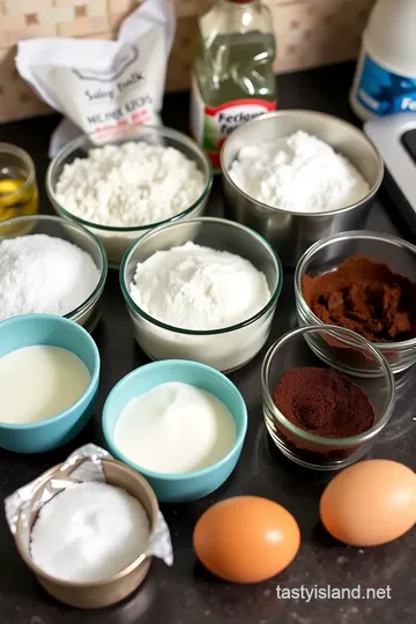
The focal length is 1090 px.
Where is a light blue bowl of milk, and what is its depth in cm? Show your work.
Pixel: (191, 378)
Endpoints: (149, 364), (210, 491)
Size in pixels = √((210 - 149)² + (491 - 364)²) = 141 px
Actual size ≈ 8.4 cm
Depth = focal length · actual size / size in pixels = 1090 · 8.4 / 141 = 64.9 cm
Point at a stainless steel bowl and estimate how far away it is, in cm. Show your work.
Pixel: (299, 223)
Endpoints: (244, 223), (362, 133)
Size in pixels = √((362 - 244)² + (223 - 133)²) = 148 px
Actual size ≈ 10.4 cm
Depth = focal length · actual size / size in pixels = 1090 · 10.4 / 148 = 76.6 cm
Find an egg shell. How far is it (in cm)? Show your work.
Pixel: (246, 539)
Endpoints: (193, 541), (299, 536)
Size in pixels = √((299 - 193)² + (541 - 536)²) = 106 px
Actual size ≈ 5.8 cm
Depth = focal length · actual size / size in pixels = 1090 · 5.8 / 106 = 59.6 cm
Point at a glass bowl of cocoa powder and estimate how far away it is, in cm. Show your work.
Pixel: (324, 399)
Endpoints: (292, 329), (351, 462)
Size in pixels = √((351 - 292)² + (462 - 329)²) = 145 px
Actual size ≈ 8.8 cm
Depth = focal length · actual size / size in pixels = 1090 · 8.8 / 145 = 66.2 cm
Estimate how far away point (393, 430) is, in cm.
68.4
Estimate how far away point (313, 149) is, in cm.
77.6
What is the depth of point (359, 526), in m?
0.604
